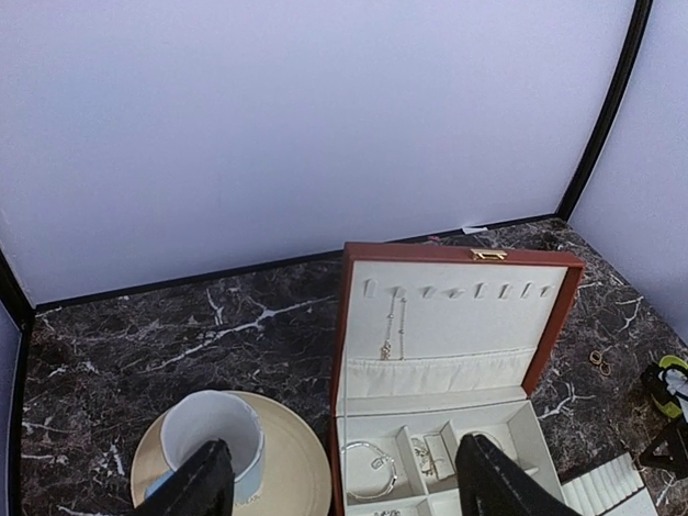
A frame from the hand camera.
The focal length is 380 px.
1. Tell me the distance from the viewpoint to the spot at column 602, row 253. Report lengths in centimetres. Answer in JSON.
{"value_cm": 80.7}
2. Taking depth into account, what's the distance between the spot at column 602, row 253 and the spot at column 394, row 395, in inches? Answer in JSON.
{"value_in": 30.3}
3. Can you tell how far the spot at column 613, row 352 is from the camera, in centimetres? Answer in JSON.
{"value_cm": 51.6}
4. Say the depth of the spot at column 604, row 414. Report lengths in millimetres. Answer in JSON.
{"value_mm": 425}
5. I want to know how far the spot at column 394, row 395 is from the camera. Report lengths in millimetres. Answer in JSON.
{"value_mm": 364}
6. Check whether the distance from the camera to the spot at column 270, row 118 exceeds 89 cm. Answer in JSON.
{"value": false}
